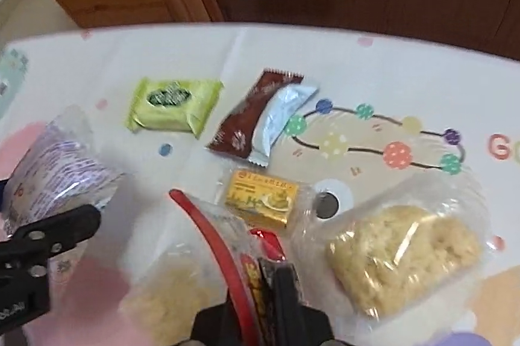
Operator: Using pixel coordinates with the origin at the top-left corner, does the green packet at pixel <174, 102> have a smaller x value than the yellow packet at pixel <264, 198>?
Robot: yes
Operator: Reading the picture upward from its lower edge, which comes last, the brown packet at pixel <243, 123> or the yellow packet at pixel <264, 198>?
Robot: the brown packet
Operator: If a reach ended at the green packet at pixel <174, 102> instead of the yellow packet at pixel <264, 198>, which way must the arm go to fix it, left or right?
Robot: right
